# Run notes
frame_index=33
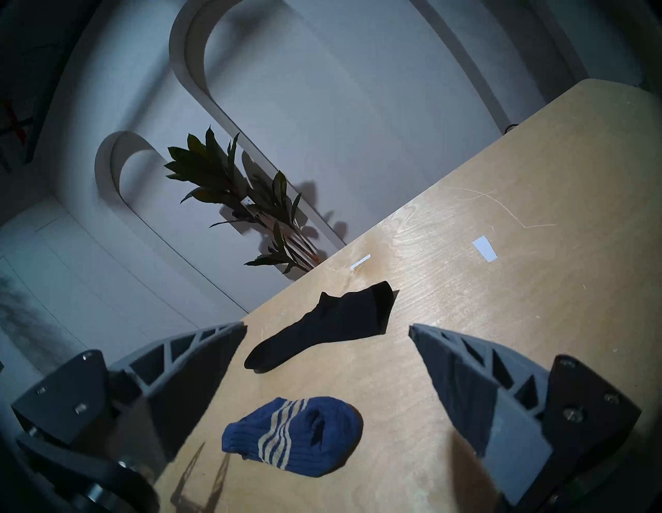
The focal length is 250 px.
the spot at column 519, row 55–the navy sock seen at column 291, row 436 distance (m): 2.177
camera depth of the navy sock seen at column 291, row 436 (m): 0.238
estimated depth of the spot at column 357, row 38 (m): 1.213
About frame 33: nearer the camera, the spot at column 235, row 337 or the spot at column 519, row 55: spot at column 235, row 337
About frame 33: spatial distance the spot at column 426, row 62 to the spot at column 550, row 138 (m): 1.329
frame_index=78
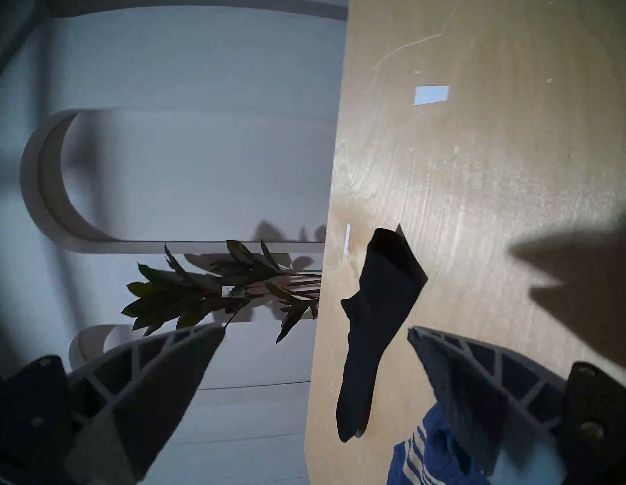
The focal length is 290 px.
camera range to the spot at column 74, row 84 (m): 1.201
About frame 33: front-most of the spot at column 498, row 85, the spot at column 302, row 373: spot at column 302, row 373
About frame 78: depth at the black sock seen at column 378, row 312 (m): 0.282
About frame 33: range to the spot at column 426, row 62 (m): 1.232
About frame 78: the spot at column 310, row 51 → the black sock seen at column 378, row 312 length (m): 1.541
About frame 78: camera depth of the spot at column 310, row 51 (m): 1.398
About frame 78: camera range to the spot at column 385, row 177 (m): 0.281
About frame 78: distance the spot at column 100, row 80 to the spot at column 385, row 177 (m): 1.659
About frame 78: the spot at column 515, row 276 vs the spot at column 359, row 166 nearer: spot at column 515, row 276
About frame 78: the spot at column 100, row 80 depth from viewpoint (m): 1.228
